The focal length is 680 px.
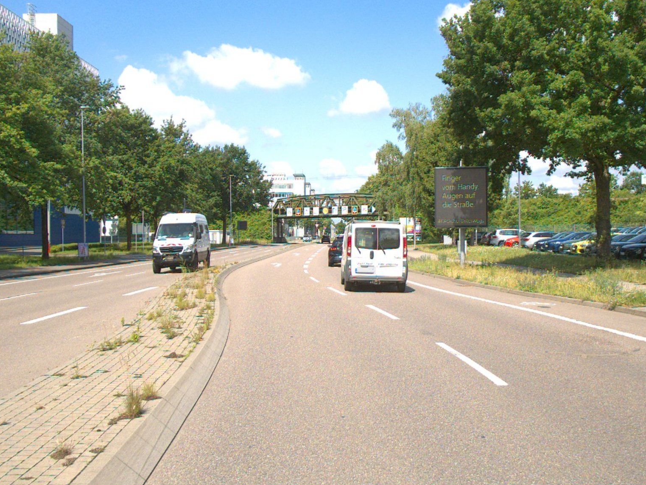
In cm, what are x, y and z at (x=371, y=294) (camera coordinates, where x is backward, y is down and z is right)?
(-1955, 140, 138)

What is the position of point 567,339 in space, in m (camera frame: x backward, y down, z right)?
(-10.68, 1.45, 3.84)

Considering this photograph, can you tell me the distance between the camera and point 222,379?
751 centimetres

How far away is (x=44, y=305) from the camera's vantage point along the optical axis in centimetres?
1760

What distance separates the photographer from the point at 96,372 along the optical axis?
6.97 m

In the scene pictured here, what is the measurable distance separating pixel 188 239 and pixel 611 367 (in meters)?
26.3

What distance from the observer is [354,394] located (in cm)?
671

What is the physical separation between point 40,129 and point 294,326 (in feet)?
118

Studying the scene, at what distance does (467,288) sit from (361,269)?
4.86m

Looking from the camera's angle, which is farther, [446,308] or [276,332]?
[446,308]

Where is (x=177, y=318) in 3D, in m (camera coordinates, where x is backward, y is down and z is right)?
(-11.61, 1.22, -2.46)

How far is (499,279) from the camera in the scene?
2279cm

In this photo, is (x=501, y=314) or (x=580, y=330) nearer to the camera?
(x=580, y=330)

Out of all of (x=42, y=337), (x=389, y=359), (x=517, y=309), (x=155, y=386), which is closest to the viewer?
(x=155, y=386)

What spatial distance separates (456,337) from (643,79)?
59.6ft

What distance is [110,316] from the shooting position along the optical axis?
1404cm

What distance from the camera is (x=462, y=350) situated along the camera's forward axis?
9.57m

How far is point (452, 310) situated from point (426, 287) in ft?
24.7

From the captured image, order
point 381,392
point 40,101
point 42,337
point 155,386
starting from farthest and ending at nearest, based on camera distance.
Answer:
point 40,101 → point 42,337 → point 381,392 → point 155,386

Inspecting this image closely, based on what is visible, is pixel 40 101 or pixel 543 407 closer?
pixel 543 407

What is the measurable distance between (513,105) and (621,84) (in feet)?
19.2

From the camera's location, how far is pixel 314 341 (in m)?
10.2

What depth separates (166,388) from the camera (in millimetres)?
6174
